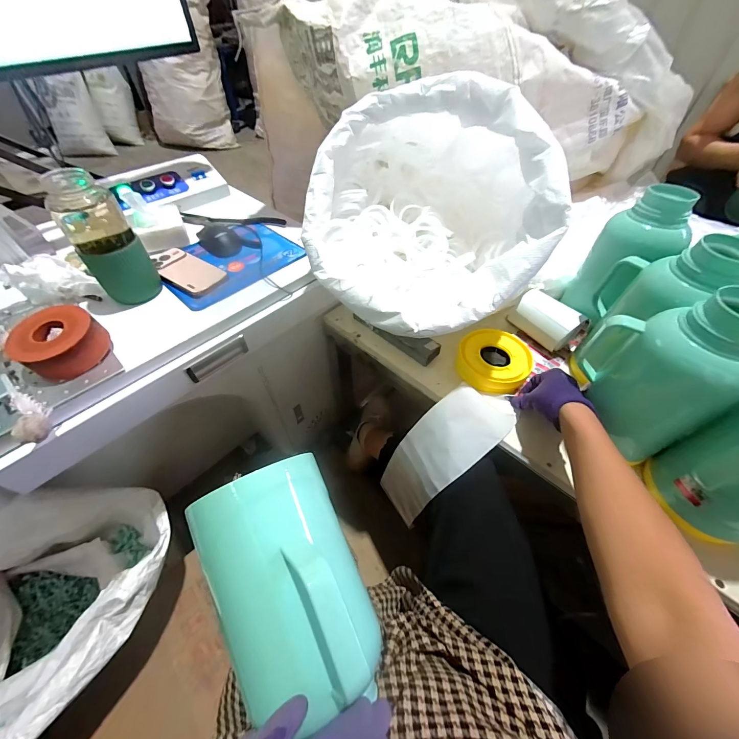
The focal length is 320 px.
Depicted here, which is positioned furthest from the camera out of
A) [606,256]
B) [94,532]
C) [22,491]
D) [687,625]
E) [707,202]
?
[707,202]

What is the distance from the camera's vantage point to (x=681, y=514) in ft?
1.389

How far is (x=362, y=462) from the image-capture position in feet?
2.834

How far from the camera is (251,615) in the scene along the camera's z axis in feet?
0.883

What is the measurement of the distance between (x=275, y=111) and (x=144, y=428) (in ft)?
3.413

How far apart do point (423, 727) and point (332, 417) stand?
0.702m

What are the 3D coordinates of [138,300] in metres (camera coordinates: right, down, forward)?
(-0.409, -0.121, 0.559)

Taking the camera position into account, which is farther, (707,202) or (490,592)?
(707,202)

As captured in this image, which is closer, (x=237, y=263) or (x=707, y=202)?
(x=237, y=263)

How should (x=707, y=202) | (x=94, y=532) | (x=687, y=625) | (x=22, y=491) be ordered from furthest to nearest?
(x=707, y=202), (x=94, y=532), (x=22, y=491), (x=687, y=625)

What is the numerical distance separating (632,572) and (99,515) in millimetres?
993

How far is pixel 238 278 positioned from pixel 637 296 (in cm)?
67.1

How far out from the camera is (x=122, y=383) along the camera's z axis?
46.0 cm

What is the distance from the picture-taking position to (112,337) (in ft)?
1.566

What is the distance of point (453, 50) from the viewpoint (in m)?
0.540

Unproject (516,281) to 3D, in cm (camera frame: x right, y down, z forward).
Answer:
(19.1, -11.3, 40.9)

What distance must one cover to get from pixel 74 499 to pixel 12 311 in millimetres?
387

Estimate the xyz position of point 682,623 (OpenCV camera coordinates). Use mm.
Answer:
(263, 214, 266)

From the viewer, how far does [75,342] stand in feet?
1.404

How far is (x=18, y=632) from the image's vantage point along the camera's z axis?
70.8cm

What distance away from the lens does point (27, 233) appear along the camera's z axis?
0.639m

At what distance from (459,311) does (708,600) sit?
1.186ft

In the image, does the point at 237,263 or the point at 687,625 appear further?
the point at 237,263
